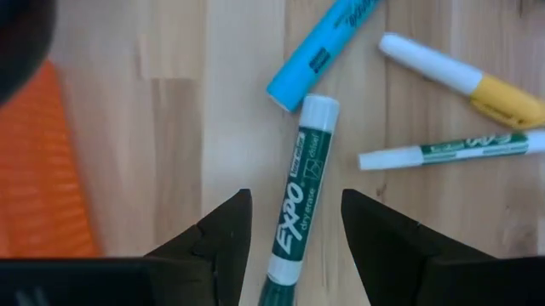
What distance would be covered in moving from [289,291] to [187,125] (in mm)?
102

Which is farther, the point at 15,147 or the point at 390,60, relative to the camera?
the point at 390,60

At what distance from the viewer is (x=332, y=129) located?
13.3cm

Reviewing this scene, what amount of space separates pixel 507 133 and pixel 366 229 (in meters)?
0.109

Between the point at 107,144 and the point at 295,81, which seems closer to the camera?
the point at 295,81

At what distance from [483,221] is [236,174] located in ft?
0.426

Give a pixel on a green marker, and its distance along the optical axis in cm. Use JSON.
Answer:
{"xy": [293, 212], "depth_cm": 13.1}

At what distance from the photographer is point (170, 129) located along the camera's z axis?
153 millimetres

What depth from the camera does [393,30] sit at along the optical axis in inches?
5.66

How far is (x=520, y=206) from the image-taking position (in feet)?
0.452

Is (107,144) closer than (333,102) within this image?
No

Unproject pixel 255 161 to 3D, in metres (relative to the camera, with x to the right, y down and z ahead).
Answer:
(-0.010, 0.003, 0.149)

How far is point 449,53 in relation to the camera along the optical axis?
14.1 cm

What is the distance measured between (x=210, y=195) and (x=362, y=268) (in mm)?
90

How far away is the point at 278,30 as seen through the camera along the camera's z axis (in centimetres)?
14.9

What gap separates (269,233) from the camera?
14.8 cm

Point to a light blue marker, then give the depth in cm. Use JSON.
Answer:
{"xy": [319, 51], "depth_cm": 13.2}

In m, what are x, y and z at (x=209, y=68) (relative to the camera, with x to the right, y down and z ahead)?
(-0.036, -0.048, 0.152)

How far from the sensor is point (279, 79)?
0.440 ft
